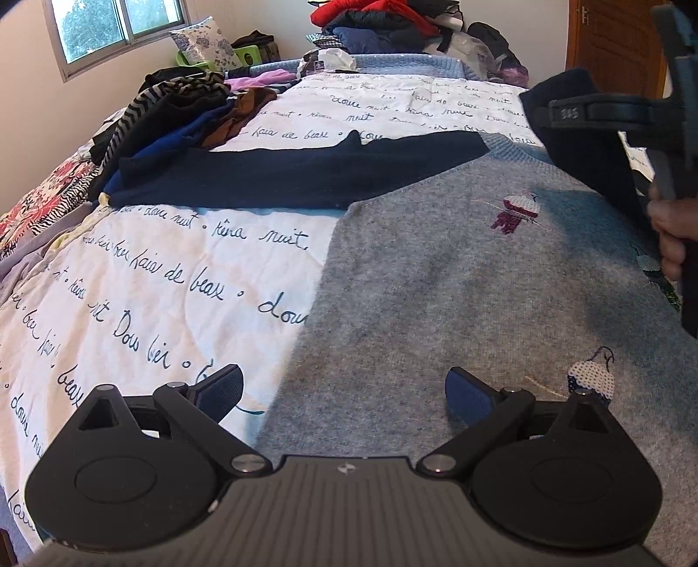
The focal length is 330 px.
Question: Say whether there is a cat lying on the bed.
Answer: No, there isn't.

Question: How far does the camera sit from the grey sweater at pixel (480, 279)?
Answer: The grey sweater at pixel (480, 279) lies at roughly 20.9 centimetres from the camera.

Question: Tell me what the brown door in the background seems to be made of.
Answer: It seems to be made of wood.

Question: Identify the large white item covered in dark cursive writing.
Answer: It is a bed sheet or cover spread over the bed.

